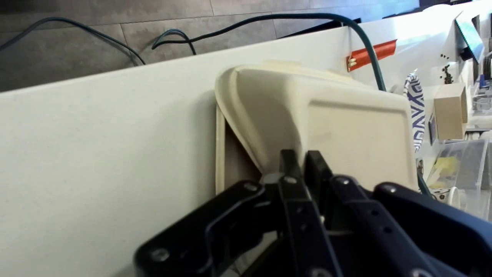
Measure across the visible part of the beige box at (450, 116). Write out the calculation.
Physical span ≈ 16.7 cm
Edges: (449, 84), (452, 138)
Apparent span = √((452 - 449)² + (138 - 84)²) = 54 px
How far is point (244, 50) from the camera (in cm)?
24.4
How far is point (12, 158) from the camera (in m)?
0.13
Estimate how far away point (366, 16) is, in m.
2.52
